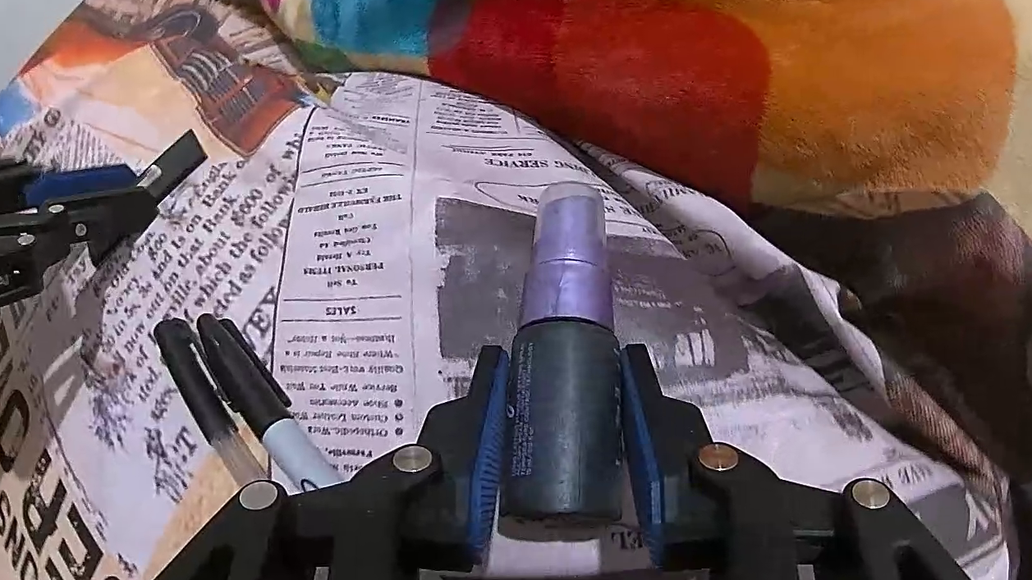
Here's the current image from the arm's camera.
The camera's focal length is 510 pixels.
Before I do anything, I need to know how wide the purple cap at x=568, y=278 is. 1.9 cm.
